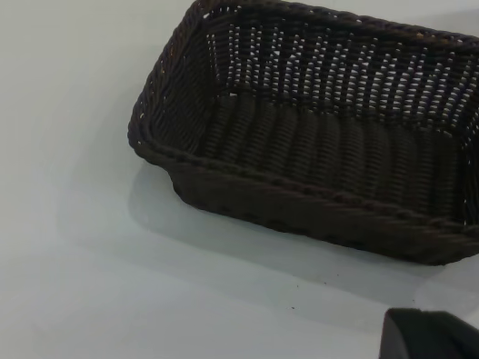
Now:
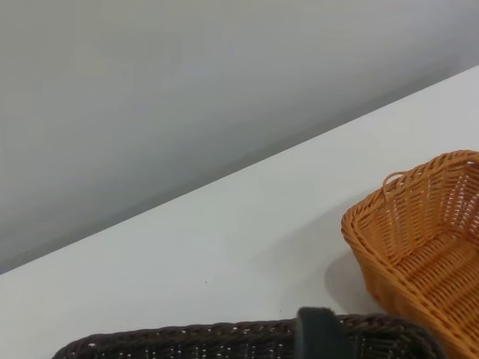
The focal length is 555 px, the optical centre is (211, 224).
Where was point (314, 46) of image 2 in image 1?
out of view
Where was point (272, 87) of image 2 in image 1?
out of view
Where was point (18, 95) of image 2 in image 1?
out of view
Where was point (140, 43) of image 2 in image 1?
out of view
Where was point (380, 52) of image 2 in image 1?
out of view
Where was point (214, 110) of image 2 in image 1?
out of view
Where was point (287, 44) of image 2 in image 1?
out of view
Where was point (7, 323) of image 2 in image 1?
[146, 13]
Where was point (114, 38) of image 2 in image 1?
out of view
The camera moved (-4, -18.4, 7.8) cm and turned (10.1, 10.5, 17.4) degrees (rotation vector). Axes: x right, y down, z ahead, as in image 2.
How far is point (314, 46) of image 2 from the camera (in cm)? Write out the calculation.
Same point in image 1: out of view, so can't triangulate
Depth by eye ≈ 68.3 cm
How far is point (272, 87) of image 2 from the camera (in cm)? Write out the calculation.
Same point in image 1: out of view, so can't triangulate
Depth by eye ≈ 68.9 cm
